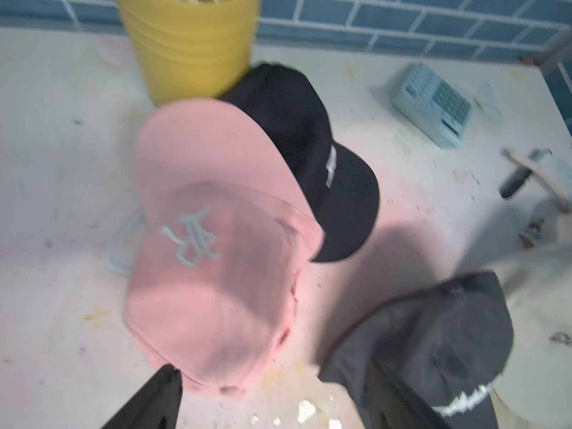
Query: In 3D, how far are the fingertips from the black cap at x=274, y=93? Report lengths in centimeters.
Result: That's about 22.6 centimeters.
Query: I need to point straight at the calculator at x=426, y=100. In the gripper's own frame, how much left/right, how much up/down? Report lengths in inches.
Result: It's 9.5 inches right and 3.5 inches up in the gripper's frame.
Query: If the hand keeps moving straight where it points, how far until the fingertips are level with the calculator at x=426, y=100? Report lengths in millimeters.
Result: Looks like 357 millimeters.
